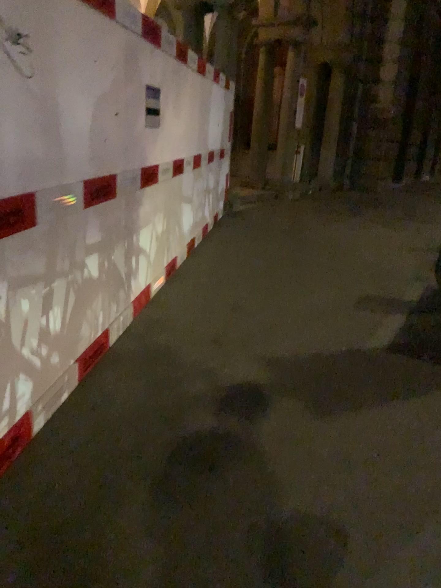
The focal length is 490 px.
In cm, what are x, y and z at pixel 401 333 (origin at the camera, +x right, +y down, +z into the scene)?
(144, 36, 383)

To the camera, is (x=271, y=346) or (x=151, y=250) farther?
(x=151, y=250)

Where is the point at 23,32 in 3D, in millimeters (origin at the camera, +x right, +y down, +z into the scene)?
(-479, -622, 1182)

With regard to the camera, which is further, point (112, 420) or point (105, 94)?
point (105, 94)

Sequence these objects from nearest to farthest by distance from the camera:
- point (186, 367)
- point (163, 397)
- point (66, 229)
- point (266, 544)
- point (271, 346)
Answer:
point (266, 544) → point (66, 229) → point (163, 397) → point (186, 367) → point (271, 346)

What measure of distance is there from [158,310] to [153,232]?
2.32 ft

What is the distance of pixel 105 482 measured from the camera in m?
2.03

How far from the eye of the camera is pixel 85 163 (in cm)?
244

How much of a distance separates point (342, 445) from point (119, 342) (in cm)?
163

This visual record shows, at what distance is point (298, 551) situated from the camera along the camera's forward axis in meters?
1.76

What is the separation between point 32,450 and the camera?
2203 millimetres

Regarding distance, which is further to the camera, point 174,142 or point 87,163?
point 174,142

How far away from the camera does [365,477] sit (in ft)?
7.12

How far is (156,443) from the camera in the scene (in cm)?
230

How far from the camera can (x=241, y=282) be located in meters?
4.70

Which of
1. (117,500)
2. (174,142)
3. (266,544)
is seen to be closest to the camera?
(266,544)

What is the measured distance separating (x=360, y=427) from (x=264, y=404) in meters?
0.52

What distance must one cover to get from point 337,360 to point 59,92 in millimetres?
2575

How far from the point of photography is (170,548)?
1.73 meters

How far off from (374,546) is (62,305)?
177 centimetres

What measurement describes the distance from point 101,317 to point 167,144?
1847 millimetres

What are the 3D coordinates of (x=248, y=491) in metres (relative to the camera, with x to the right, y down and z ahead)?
(0.12, 0.86, 2.04)

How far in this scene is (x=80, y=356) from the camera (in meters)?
2.86
